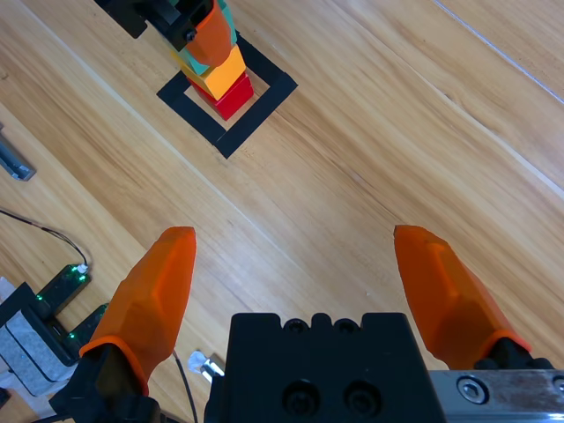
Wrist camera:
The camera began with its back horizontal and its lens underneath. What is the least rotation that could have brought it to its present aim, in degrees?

7

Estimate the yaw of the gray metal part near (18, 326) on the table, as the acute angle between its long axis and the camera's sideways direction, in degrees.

42

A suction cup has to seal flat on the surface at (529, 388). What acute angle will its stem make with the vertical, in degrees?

52

